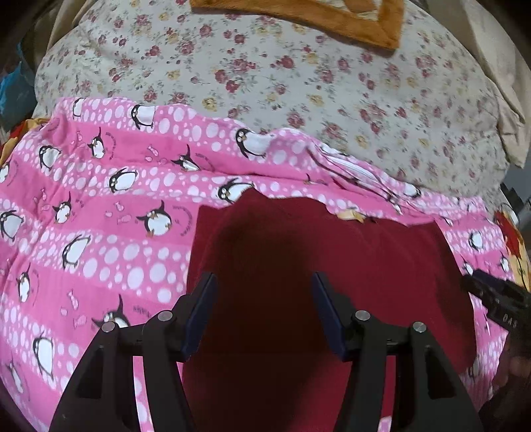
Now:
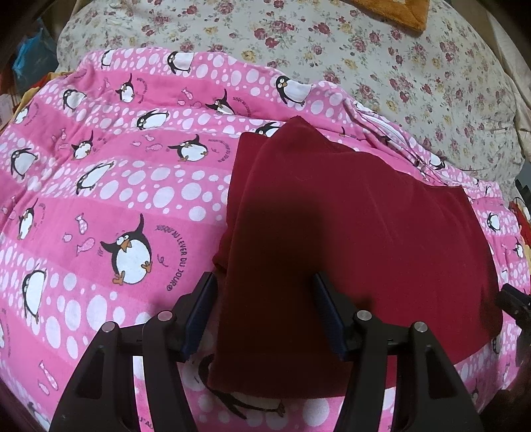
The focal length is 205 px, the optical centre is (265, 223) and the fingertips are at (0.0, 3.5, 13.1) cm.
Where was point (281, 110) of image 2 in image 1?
[243, 165]
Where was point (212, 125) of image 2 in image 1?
[177, 185]
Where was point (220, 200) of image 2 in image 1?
[183, 280]
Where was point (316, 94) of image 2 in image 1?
[277, 145]
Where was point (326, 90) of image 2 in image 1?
[287, 139]
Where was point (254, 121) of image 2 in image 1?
[216, 180]
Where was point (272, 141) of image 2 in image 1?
[225, 220]
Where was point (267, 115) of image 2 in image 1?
[230, 169]
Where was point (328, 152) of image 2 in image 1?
[282, 221]
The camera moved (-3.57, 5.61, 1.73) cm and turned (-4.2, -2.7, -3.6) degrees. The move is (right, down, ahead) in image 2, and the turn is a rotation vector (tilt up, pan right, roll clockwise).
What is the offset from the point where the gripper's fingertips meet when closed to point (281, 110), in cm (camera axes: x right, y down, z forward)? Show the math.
Same point in image 1: (243, 165)
Lens distortion: too large to triangulate
Depth by eye ≈ 26.5 cm
Right of the camera ≈ 2.3 cm
Down from the camera ≈ -16.3 cm
Offset = (right, down, depth) − fingertips = (2.3, -16.3, 26.5) − (0.0, 3.5, 13.1) = (2.3, -19.8, 13.4) cm
If I closed now, would that point be between the fingertips? no
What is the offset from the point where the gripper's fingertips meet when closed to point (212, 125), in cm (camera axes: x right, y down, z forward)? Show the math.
Same point in image 1: (177, 185)
Lens distortion: too large to triangulate
Depth by eye ≈ 25.5 cm
Right of the camera ≈ -7.4 cm
Down from the camera ≈ -13.6 cm
Offset = (right, down, depth) − fingertips = (-7.4, -13.6, 25.5) − (0.0, 3.5, 13.1) = (-7.4, -17.1, 12.4) cm
If I closed now, would that point be between the fingertips? no
